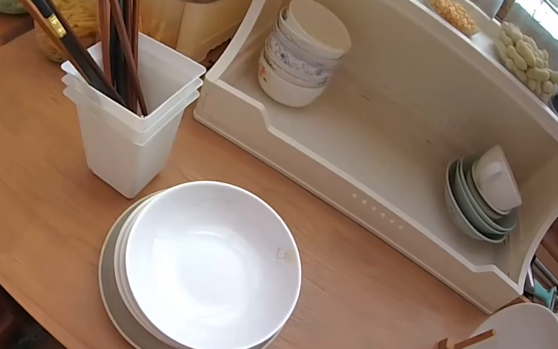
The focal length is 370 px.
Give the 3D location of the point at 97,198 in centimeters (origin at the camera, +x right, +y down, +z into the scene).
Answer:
(-20.2, 2.8, 37.6)

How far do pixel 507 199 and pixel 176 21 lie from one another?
1.764 feet

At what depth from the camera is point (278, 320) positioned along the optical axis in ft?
0.923

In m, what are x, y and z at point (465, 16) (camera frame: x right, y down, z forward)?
(0.276, -0.211, 0.433)

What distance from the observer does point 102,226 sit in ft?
1.181

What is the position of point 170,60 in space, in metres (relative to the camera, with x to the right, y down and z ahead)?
(-0.102, -0.111, 0.332)

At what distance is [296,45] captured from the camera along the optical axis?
1.572ft

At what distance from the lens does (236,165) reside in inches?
18.69

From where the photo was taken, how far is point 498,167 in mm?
470

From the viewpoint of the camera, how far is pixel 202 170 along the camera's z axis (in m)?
0.454

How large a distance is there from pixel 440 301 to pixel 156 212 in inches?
16.21

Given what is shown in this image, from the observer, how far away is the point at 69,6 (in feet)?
1.420

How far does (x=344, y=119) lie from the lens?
61.1 centimetres

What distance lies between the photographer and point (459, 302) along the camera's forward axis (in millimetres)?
474
